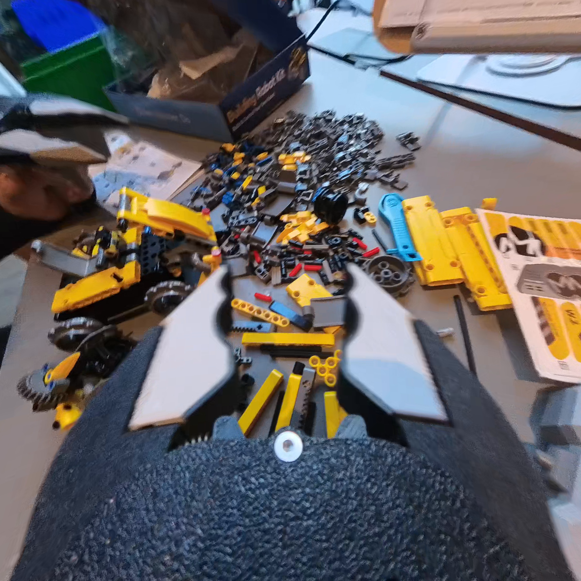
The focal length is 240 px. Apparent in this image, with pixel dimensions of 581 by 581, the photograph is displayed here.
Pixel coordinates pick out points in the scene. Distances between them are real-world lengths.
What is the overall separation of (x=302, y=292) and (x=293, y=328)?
3.1cm

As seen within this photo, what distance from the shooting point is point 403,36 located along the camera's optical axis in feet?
0.959

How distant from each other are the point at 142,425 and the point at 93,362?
0.158 m

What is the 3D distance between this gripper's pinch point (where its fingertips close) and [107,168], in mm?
412

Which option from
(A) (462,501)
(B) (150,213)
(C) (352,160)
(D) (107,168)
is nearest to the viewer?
(A) (462,501)

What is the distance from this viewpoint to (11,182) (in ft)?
0.876

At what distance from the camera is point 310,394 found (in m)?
0.161

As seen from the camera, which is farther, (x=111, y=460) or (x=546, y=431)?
(x=546, y=431)

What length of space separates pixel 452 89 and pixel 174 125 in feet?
1.408

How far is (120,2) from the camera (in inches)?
14.65

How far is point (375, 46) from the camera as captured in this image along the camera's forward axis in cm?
47.3

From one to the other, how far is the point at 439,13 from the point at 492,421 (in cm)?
40.3

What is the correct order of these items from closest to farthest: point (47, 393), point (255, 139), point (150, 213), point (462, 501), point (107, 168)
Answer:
1. point (462, 501)
2. point (47, 393)
3. point (150, 213)
4. point (255, 139)
5. point (107, 168)

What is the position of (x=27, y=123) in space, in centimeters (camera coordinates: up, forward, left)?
(17.9, 26.1, 28.1)

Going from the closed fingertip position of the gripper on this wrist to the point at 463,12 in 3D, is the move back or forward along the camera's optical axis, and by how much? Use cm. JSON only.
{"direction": "forward", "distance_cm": 10.0}

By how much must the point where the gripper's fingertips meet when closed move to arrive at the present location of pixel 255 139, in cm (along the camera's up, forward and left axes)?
(20.4, 19.8, 5.0)

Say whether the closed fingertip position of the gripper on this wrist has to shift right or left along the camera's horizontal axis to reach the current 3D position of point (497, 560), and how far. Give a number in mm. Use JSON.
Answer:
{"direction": "right", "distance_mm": 33}

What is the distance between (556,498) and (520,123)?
0.354m

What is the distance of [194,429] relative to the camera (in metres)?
0.063

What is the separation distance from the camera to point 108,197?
346 mm

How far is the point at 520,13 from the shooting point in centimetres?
23.0

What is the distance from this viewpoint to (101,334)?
197 millimetres

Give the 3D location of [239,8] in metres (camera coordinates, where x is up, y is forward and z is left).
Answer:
(0.355, 0.307, 0.064)

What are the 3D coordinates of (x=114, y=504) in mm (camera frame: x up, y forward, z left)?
(-38, 43, 31)

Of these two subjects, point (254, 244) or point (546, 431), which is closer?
point (546, 431)

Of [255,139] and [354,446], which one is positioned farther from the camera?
[255,139]

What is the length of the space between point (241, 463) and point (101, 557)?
0.023m
